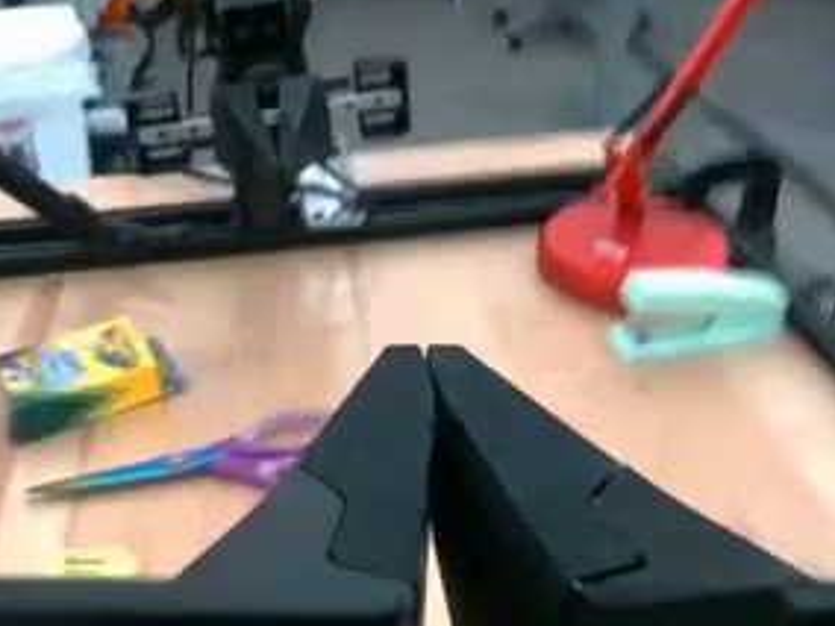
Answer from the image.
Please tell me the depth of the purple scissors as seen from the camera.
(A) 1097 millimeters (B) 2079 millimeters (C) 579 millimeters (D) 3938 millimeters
C
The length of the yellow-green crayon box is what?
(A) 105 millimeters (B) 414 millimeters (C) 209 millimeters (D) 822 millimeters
A
